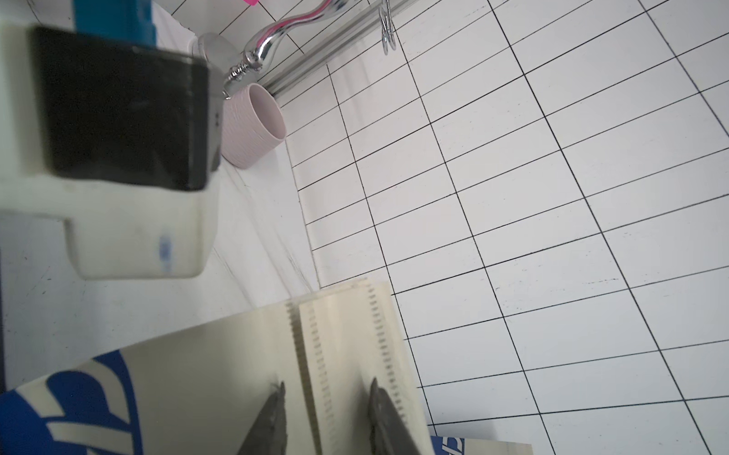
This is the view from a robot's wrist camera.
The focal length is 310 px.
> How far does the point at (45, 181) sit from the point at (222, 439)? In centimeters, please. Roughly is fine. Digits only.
8
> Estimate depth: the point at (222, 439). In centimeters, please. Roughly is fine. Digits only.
9
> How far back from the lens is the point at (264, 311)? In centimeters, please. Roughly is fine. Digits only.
9
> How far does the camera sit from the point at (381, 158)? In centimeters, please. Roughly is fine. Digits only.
63
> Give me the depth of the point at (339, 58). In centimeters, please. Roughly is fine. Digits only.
69
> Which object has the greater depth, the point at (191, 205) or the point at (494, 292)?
point at (494, 292)
